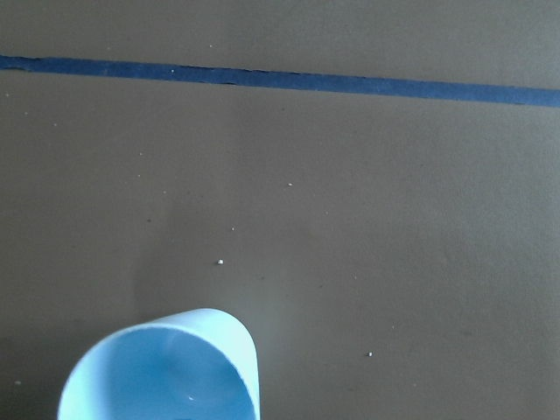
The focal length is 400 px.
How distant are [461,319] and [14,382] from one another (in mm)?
264

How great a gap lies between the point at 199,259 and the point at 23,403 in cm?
13.5

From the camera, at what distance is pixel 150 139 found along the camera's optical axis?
0.794 feet

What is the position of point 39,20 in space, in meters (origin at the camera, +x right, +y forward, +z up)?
(-0.149, 0.249, 0.116)

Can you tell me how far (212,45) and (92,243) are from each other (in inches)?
5.44

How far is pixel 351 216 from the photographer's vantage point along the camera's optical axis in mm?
234

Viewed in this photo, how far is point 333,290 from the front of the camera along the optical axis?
0.233 metres

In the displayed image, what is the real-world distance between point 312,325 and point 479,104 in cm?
16.0

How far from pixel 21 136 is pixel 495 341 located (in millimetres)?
304

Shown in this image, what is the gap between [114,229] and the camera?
241mm

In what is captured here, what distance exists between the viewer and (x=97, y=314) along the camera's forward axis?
23.9cm

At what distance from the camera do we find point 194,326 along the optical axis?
0.165 m

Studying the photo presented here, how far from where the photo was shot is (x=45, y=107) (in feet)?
0.807

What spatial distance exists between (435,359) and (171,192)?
179mm

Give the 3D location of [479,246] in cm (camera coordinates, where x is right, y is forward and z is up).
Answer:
(11.3, 23.0, -2.1)

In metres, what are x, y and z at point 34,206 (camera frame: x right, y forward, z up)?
(-0.149, 0.244, 0.002)

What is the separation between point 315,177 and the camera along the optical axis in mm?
236

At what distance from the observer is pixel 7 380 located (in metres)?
0.239
